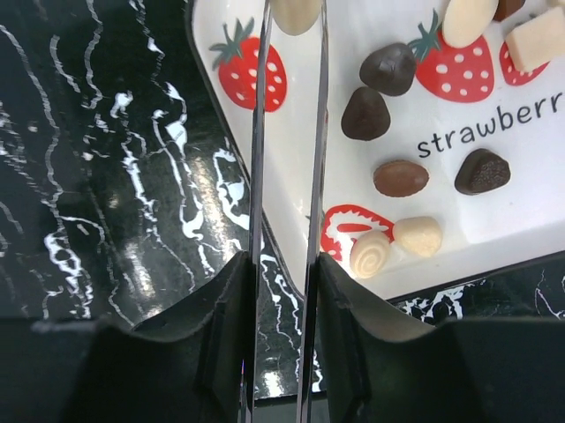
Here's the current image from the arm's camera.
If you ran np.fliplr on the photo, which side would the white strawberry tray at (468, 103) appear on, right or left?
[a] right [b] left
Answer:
b
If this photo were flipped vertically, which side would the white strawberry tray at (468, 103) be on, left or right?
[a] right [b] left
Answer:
a
